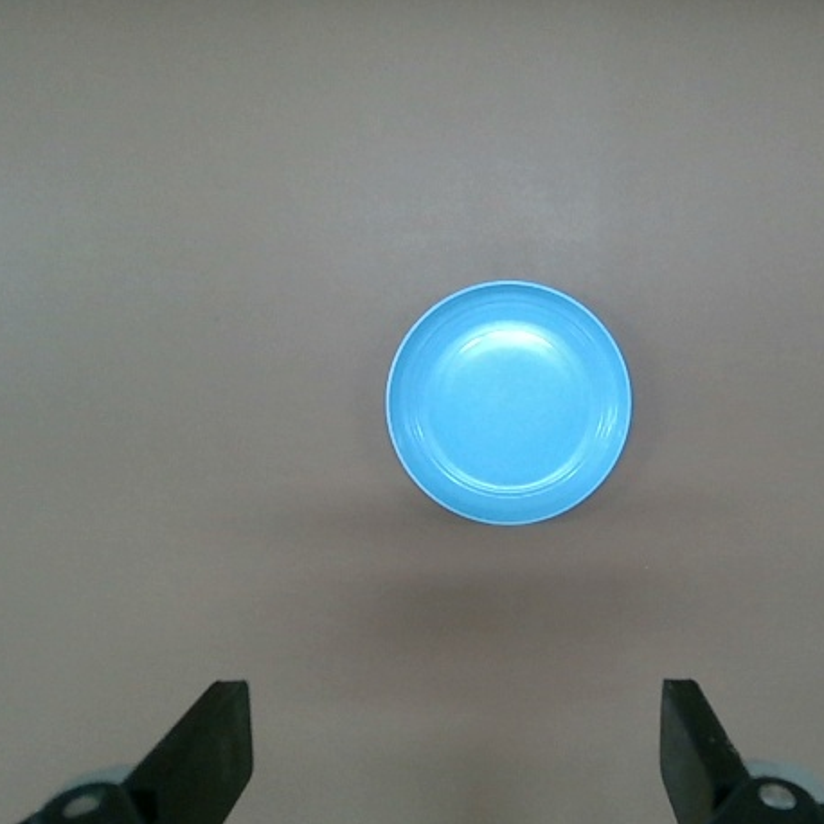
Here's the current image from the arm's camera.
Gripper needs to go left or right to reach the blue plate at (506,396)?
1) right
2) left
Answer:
1) right
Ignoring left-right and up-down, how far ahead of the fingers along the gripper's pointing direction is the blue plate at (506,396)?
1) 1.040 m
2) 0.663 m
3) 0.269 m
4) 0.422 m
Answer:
4) 0.422 m
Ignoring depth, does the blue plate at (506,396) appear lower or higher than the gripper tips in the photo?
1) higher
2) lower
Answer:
1) higher
